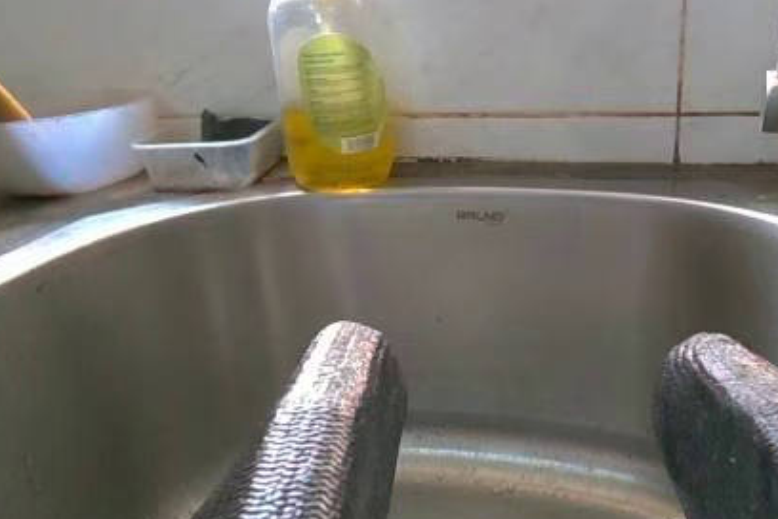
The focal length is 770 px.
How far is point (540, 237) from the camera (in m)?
0.473
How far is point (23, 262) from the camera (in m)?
0.405
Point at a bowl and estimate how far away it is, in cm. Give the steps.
Pixel: (79, 151)
Endpoints: (50, 118), (59, 194)
Apparent size = √((59 - 50)² + (194 - 118)²) = 77 px
Actual size ≈ 5.1 cm
Distance from the camera = focal length · actual size / apparent size = 770 · 5.1 / 77 = 51.0 cm
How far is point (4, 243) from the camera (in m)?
0.439
